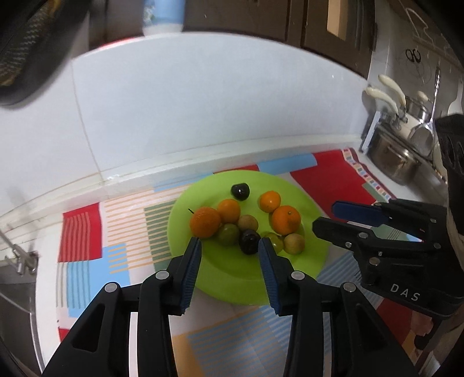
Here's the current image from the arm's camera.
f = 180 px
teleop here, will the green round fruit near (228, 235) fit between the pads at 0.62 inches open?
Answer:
No
